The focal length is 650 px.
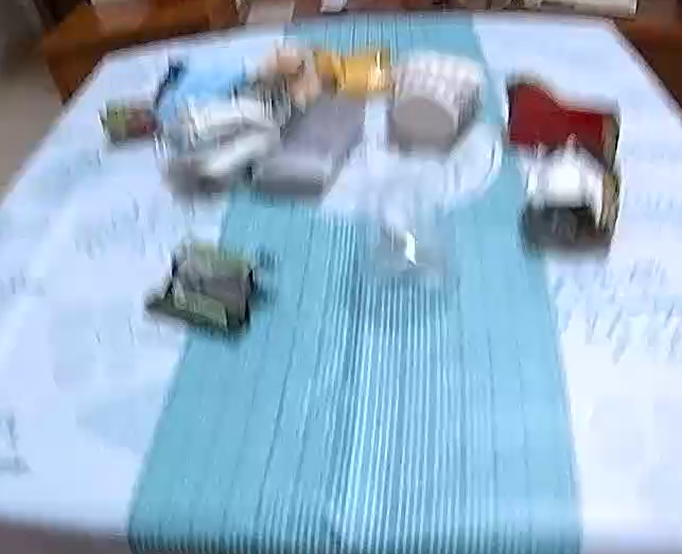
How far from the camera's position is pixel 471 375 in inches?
14.09

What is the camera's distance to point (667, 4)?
5.539 feet

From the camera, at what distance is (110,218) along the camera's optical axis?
0.515 meters

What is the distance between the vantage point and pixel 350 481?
0.314 meters

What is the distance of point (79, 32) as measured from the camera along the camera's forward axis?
159.9cm

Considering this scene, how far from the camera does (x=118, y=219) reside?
1.674ft

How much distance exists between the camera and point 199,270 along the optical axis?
1.364 ft

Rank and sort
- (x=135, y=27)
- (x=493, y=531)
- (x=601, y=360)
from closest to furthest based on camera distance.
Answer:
(x=493, y=531)
(x=601, y=360)
(x=135, y=27)

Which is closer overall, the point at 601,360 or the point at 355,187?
the point at 601,360

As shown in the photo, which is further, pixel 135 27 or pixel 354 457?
pixel 135 27

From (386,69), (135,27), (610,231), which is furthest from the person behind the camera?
(135,27)

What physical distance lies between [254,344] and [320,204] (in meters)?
0.143

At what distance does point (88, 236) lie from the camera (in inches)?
19.67

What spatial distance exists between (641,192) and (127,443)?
0.416 m

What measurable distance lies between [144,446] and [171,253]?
0.171 metres

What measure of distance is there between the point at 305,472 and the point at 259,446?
3.1cm

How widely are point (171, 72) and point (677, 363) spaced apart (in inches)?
21.16

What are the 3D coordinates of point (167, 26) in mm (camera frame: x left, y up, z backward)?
(399, 648, -1517)

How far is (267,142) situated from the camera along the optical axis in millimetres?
513

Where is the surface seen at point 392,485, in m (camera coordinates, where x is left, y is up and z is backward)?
(-0.028, -0.101, -0.310)

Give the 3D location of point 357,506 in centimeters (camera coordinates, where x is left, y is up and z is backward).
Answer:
(-1.0, -11.0, -30.3)

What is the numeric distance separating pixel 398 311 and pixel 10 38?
133.48 inches

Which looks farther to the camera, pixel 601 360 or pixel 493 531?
pixel 601 360
